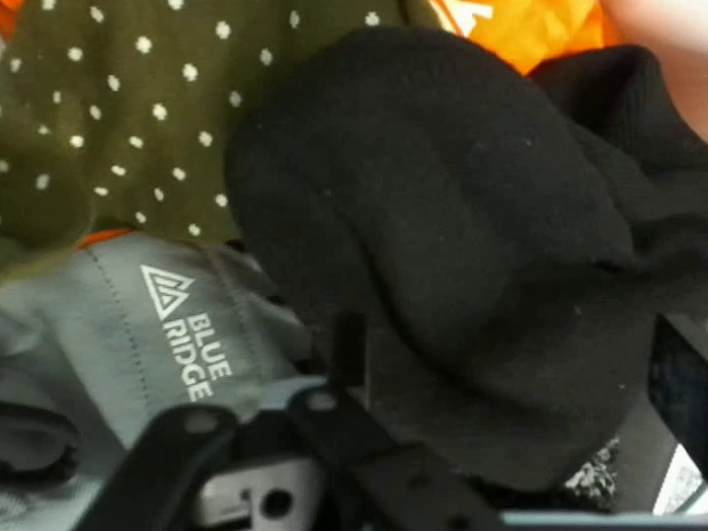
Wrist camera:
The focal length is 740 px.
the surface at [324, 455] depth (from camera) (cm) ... 10.7
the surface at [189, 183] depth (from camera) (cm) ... 21.9
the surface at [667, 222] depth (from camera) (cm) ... 21.1
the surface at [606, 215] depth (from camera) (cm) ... 19.6
